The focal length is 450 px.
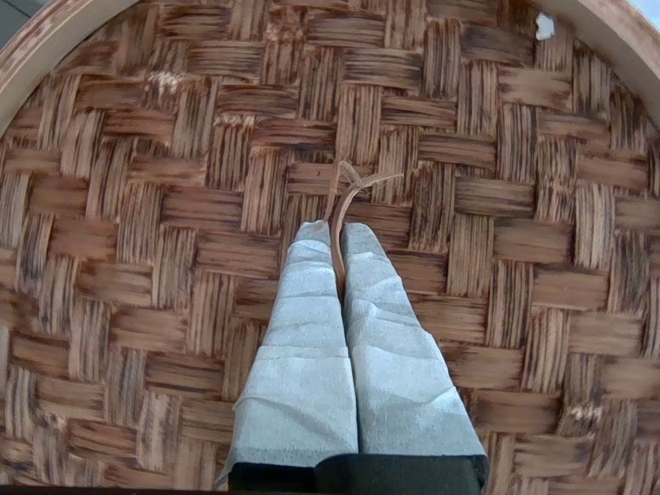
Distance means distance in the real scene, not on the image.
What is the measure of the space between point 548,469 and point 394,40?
0.159 m

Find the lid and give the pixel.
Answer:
(127, 274)

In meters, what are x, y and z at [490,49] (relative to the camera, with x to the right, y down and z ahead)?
(0.057, -0.071, 0.167)

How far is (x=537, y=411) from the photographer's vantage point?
0.157 m

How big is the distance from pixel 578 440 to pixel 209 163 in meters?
0.161

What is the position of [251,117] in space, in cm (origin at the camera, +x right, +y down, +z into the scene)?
(-2.9, -4.9, 16.9)

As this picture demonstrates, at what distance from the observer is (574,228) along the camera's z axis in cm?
16.5

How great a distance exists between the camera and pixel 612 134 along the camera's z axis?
6.41 inches

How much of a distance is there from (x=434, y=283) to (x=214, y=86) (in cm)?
10.9

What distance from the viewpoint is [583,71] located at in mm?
164

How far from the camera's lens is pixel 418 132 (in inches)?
6.72

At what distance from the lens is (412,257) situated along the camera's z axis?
16.2 centimetres

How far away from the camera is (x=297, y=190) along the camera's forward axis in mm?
168

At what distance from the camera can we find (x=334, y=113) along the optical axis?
0.170 meters

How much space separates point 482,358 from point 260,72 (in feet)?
0.427
